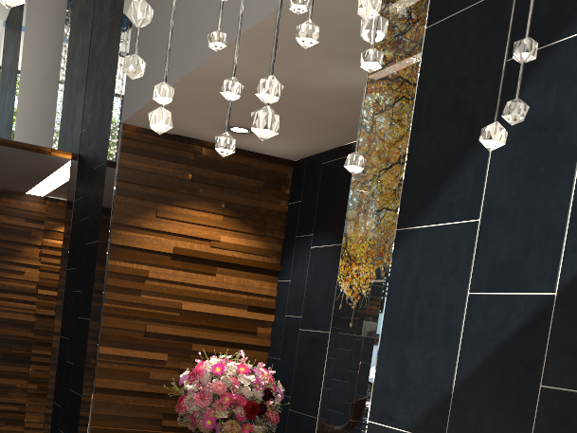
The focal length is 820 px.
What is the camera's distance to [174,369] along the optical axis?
5.72 meters

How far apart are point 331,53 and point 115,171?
222cm

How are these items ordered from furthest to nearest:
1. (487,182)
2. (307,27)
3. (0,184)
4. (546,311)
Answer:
(0,184) → (487,182) → (546,311) → (307,27)

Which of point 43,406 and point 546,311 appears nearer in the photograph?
point 546,311

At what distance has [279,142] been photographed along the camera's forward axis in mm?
5743

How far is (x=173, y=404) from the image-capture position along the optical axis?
5693mm

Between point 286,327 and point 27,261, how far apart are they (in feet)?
15.5

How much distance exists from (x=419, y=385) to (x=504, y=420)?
35 cm

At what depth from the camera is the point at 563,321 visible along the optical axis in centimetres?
179

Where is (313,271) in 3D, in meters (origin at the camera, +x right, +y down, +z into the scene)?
(0.17, 0.37, 5.66)

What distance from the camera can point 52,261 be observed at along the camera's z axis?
9598mm

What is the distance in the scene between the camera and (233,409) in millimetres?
4760

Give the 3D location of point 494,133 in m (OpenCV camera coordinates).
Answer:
(0.27, -0.10, 1.18)

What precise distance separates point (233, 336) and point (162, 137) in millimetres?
1455

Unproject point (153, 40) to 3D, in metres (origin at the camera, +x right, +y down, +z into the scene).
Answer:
(-0.82, -1.02, 5.25)

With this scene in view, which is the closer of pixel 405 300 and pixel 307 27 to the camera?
pixel 307 27

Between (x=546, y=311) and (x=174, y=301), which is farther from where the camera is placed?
(x=174, y=301)

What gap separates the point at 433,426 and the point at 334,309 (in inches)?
26.3

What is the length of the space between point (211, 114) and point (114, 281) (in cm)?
129

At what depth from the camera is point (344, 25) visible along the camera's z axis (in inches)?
143

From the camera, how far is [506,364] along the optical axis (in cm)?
191

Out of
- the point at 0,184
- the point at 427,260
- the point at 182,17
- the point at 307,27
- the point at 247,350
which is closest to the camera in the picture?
the point at 307,27

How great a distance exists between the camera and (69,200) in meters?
7.06
